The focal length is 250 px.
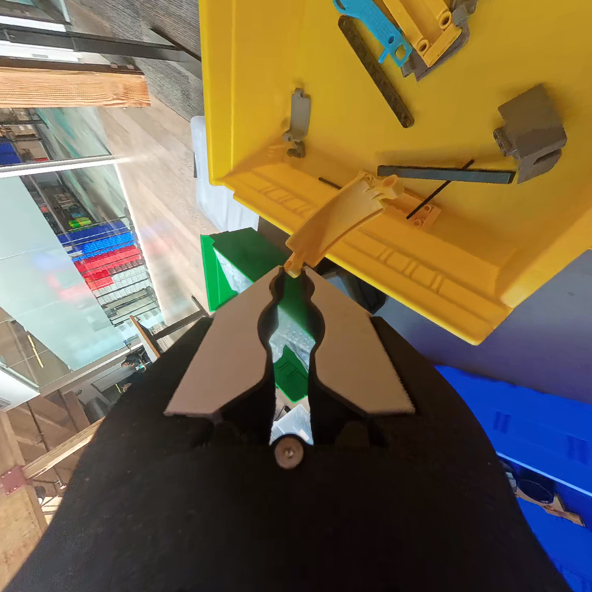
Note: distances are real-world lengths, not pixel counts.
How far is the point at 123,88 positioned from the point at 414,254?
2.367 m

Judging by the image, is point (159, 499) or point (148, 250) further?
point (148, 250)

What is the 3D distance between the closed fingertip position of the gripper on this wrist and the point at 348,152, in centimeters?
17.9

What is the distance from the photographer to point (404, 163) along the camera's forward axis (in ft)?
0.761

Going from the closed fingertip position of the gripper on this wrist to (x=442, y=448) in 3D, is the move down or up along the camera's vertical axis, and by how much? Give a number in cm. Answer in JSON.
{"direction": "down", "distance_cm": 4.9}

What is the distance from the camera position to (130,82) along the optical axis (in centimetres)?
168.2

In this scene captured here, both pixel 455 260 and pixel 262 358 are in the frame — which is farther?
pixel 455 260

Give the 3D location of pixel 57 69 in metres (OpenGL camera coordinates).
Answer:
(-1.383, 1.315, -1.442)

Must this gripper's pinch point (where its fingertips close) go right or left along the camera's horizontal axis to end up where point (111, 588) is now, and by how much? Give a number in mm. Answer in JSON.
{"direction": "left", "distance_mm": 27}

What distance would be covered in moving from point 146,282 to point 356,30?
5551mm

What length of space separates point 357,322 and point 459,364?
285 mm

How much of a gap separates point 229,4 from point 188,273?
3138 millimetres

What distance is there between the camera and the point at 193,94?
146.2 cm

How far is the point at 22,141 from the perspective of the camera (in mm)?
4222

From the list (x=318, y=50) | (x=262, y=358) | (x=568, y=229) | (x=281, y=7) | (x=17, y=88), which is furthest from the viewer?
(x=17, y=88)

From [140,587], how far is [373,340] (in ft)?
0.247

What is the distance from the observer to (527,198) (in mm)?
191

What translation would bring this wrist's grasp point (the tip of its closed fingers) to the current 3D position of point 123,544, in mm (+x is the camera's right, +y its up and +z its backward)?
(-28, -55, 112)

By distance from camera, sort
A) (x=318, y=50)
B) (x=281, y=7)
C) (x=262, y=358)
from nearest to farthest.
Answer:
1. (x=262, y=358)
2. (x=281, y=7)
3. (x=318, y=50)

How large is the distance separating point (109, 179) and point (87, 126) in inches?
24.73

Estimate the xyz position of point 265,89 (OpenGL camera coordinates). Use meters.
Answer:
(-0.029, 0.200, -0.241)

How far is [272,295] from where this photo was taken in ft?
0.358

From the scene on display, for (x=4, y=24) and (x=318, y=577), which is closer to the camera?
(x=318, y=577)

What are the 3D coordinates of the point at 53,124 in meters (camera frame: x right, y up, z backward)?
(-4.165, 2.946, -4.272)

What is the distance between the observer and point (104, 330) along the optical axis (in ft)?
15.726

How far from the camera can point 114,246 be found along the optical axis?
4039mm

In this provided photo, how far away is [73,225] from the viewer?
388.0 cm
